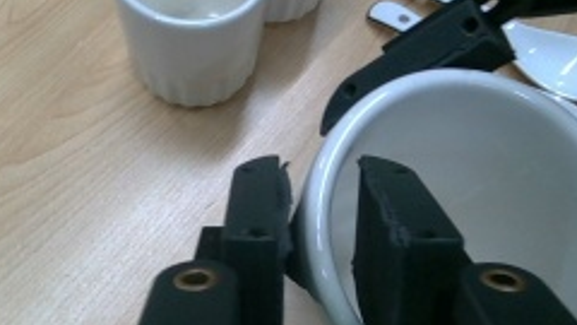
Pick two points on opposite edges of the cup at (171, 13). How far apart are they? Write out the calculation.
Real span ≈ 5.5 cm
Endpoints: (119, 13), (263, 13)
Apparent span = 263 - 119 = 144 px
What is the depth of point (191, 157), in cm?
24.4
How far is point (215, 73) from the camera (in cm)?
22.2
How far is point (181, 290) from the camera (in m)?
0.069
